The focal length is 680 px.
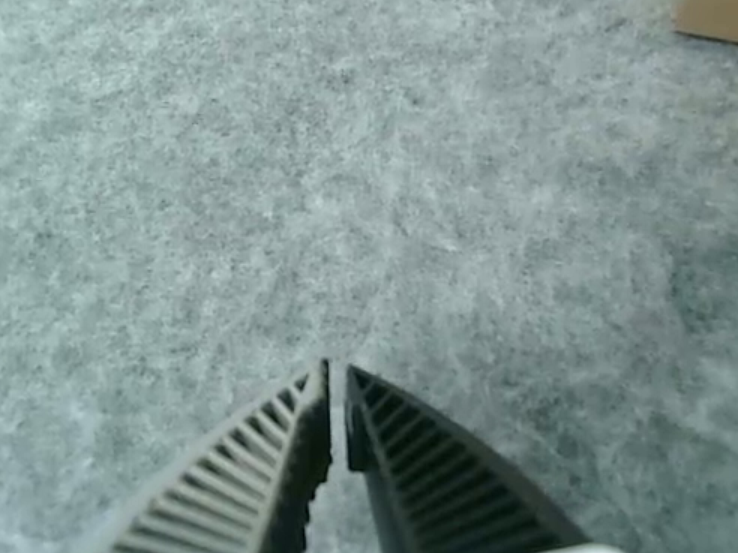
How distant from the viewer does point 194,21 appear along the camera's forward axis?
0.669 feet

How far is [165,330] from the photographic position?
17.5 cm

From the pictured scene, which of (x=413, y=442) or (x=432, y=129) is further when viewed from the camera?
(x=432, y=129)

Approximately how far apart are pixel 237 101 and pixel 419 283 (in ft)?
0.249

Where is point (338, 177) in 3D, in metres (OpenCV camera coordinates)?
(-0.008, -0.026, 0.178)

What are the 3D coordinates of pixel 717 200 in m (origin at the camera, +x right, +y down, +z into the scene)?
(0.085, -0.019, 0.161)

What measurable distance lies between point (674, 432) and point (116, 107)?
0.171 meters

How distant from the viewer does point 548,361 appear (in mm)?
152

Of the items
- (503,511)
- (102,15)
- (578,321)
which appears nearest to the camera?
(503,511)

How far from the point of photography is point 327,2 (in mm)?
197

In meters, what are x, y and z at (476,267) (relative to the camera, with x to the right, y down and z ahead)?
(0.026, -0.002, 0.163)

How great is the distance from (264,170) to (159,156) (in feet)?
0.104

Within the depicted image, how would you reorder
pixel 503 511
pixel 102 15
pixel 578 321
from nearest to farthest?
pixel 503 511, pixel 578 321, pixel 102 15

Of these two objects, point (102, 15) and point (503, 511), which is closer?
point (503, 511)

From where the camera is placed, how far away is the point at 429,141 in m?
0.176

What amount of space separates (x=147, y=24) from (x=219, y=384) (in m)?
0.114

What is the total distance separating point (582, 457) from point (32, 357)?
139mm

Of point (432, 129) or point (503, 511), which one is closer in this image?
point (503, 511)

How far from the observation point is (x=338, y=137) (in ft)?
0.596

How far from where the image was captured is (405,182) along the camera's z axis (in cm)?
17.4

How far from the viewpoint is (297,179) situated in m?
0.180

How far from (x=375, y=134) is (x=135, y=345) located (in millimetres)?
82

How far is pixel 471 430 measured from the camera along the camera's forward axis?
15.1 cm
